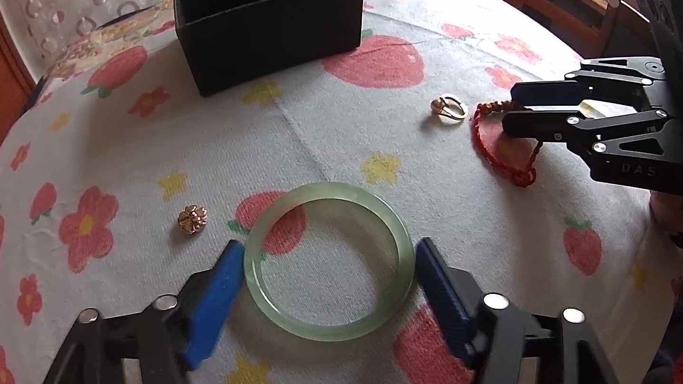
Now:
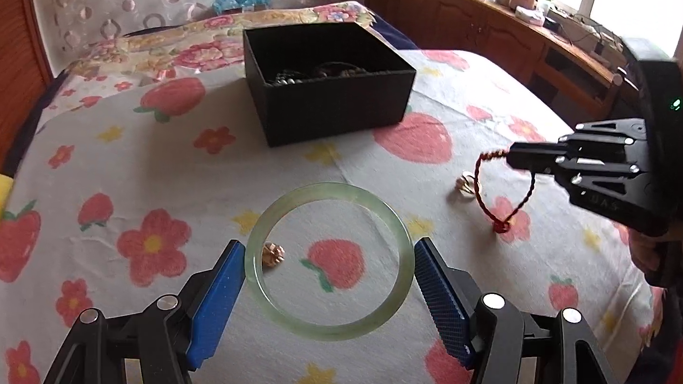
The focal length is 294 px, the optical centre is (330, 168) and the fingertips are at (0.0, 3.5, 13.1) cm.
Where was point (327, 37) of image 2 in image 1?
out of view
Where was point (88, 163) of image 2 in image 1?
[40, 156]
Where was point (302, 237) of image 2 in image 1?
[231, 194]
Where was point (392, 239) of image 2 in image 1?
[342, 185]
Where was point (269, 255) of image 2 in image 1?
[189, 220]
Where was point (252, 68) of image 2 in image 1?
[179, 16]
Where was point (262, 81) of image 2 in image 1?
[180, 24]
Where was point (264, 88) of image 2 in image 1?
[180, 30]
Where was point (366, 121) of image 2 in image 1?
[313, 50]
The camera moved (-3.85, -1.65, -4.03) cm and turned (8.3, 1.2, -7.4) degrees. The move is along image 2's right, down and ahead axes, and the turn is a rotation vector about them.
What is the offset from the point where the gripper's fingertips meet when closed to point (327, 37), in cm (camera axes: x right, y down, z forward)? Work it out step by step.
Match in image 1: out of view, so can't triangulate
Depth ≈ 30.2 cm
Right of the camera ≈ -0.4 cm
Down from the camera ≈ -14.4 cm
Offset = (right, down, depth) − fingertips = (-0.4, -14.4, 30.2) − (0.0, 3.5, 13.1) = (-0.4, -17.9, 17.1) cm
Between the fingers? no
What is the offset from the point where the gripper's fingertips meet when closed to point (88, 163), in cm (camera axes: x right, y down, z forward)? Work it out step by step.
Match in image 1: (40, 156)
Lens distortion: too large to triangulate
Depth ≈ 19.9 cm
Right of the camera ≈ -22.0 cm
Down from the camera ≈ -0.4 cm
Offset = (right, down, depth) − fingertips = (-22.0, -0.4, 19.9) − (0.0, 3.5, 13.1) = (-22.0, -3.9, 6.8) cm
Between the fingers? no
